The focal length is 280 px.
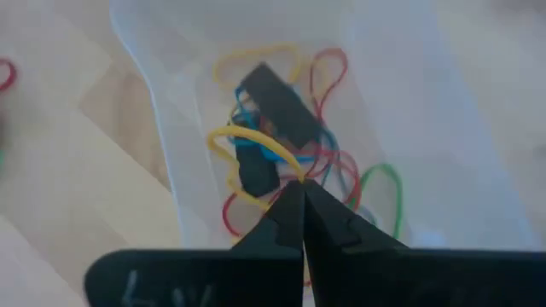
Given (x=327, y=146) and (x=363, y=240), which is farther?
(x=327, y=146)

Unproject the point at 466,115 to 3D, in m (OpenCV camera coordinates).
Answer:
(0.133, -0.024, 0.188)

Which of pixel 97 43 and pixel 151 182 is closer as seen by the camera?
pixel 151 182

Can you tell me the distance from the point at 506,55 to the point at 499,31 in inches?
0.71

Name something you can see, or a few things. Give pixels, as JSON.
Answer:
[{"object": "yellow rubber band", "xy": [247, 136]}]

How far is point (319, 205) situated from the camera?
0.264 feet

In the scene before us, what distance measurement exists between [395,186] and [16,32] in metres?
0.320

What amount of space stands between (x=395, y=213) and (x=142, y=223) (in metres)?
0.171

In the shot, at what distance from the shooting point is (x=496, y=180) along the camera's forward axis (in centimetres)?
17.9

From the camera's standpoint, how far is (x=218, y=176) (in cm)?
19.3

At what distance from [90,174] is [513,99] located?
30.2cm

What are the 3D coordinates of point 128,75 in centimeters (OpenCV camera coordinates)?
(-11.1, -5.9, 21.4)

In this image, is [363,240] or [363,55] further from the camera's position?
[363,55]

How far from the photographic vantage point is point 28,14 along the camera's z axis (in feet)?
0.759

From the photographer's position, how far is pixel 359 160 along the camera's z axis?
0.188 m

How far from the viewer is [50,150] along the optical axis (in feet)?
0.685

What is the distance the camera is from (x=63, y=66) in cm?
22.0

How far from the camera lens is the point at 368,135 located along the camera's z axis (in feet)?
0.625
